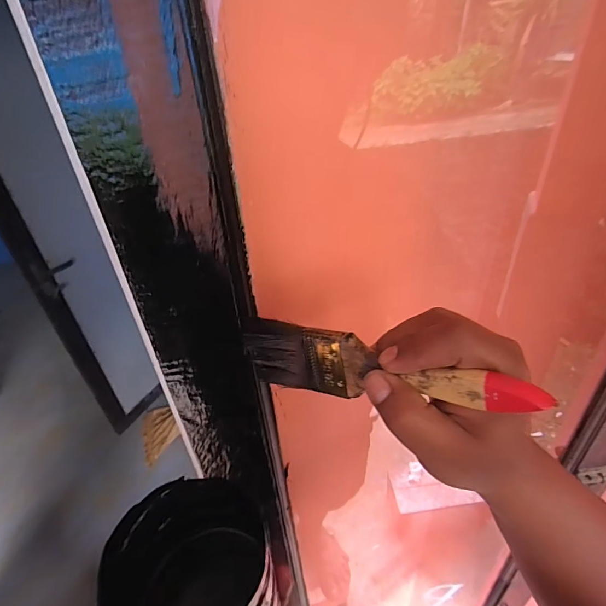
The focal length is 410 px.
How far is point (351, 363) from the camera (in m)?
0.219
